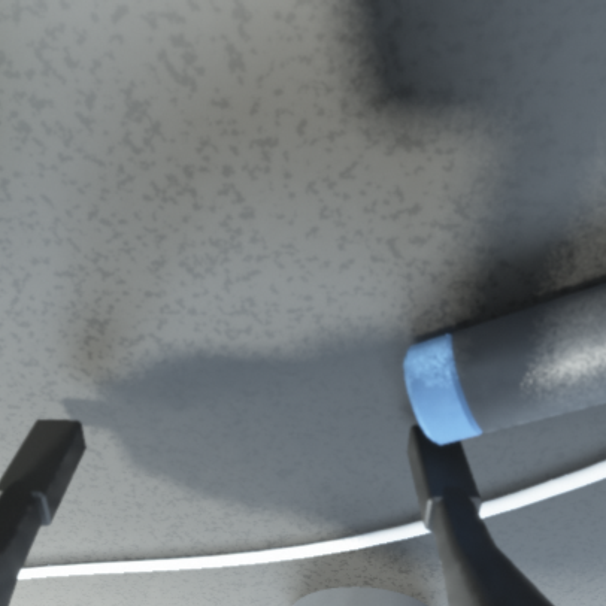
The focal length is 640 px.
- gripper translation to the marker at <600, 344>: right 5.5 cm, then up 3.5 cm, then back 2.4 cm
